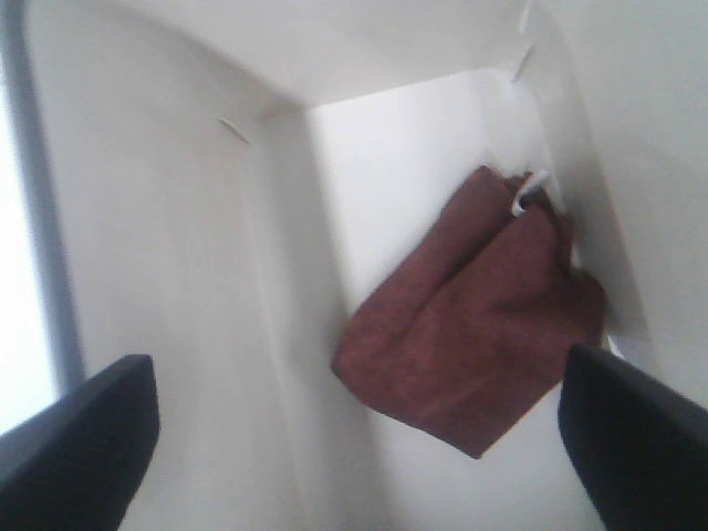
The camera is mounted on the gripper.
Find the distance between point <59, 509> and the camera. In centimetres, please.
8.3 cm
For this image, is the camera closer to point <590, 373> or not, when compared with point <475, 499>? Return a boolean.
true
does point <625, 325> sit closer to the lens than point <34, 483> does
Return a boolean.
false
